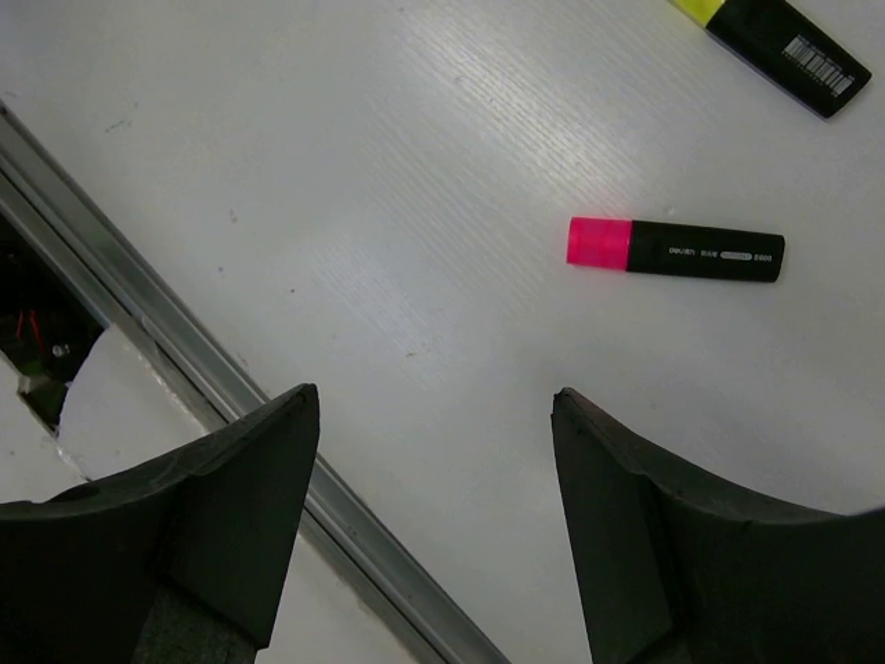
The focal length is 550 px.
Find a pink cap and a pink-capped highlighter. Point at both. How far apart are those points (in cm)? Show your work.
Pink cap: pixel (598, 241), depth ≈ 28.7 cm
Pink-capped highlighter: pixel (625, 245), depth ≈ 28.3 cm
Difference in the image plane ≈ 1.4 cm
Depth difference = 28.7 - 28.3 = 0.4 cm
Straight-line distance = √(difference in the image plane² + depth difference²) = √(1.4² + 0.4²) = 1.5 cm
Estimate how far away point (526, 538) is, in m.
0.35
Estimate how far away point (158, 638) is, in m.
0.07
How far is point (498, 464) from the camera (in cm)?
34.5
